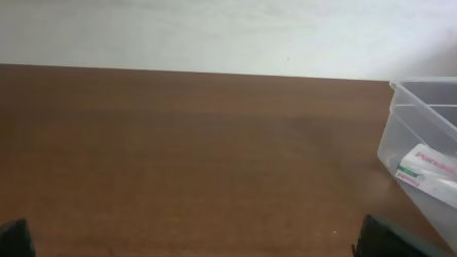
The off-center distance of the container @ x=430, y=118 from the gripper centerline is 9.0 inches to the right.
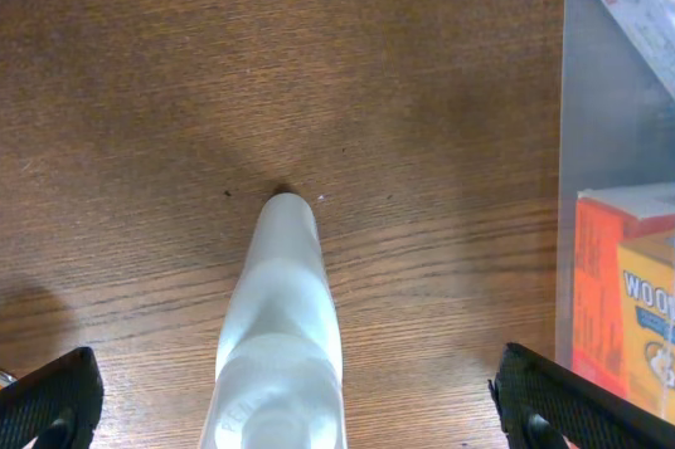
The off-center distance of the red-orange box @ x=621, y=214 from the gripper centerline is 5.0 inches to the right.
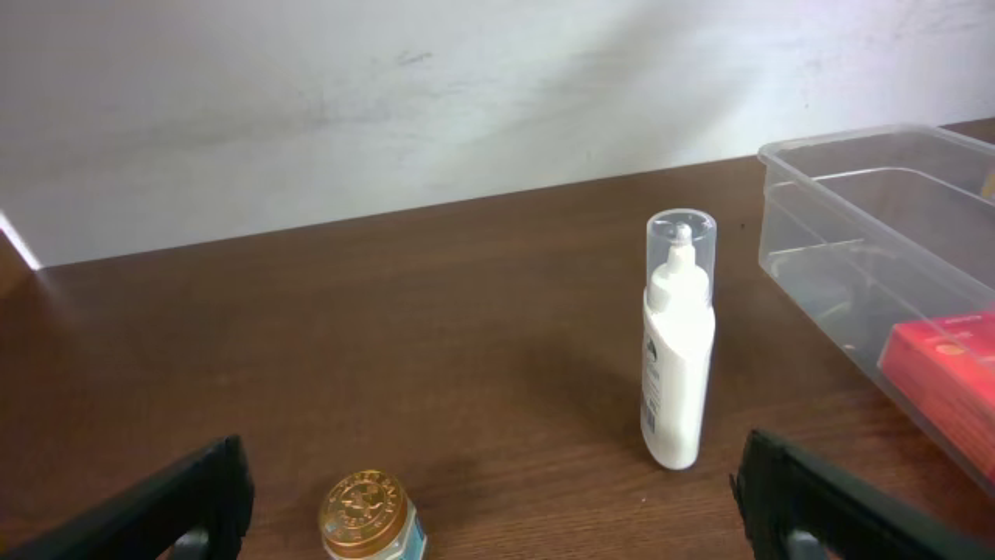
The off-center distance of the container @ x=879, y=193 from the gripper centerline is 12.1 inches to the right.
